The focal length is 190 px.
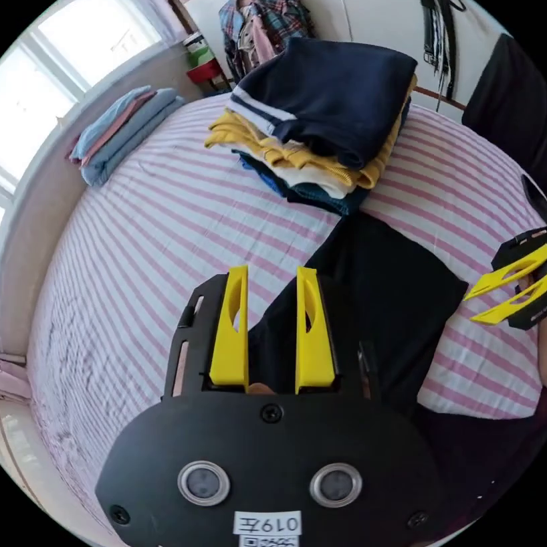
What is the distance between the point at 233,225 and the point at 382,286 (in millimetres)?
242

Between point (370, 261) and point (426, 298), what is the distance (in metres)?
0.087

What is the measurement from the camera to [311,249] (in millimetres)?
258

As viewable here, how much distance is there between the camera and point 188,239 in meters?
0.324

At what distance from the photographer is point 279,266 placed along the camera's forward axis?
26.3 centimetres

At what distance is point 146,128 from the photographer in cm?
57.2

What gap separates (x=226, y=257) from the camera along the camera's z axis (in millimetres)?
290

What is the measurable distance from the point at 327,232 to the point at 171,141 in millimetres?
575

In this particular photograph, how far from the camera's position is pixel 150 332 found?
28.5 centimetres

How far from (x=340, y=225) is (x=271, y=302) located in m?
0.145

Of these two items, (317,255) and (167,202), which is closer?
(317,255)

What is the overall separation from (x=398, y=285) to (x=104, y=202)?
2.880 ft

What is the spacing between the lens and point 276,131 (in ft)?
0.598

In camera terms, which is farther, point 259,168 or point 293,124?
point 259,168

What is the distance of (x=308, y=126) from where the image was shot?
0.529 ft

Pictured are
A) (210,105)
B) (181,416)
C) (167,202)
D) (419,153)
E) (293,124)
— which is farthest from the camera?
(210,105)

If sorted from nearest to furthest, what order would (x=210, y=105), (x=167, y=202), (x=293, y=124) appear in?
(x=293, y=124) < (x=167, y=202) < (x=210, y=105)

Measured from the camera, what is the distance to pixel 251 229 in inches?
11.56

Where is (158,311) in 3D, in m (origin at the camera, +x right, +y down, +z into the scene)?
(-0.203, 0.069, 0.293)

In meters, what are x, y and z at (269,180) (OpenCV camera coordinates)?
(-0.007, -0.159, 0.300)

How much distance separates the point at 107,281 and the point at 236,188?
15.52 inches

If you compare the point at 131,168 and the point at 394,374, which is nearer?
the point at 394,374

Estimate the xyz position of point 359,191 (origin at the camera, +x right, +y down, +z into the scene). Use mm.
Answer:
(116, -109, 224)
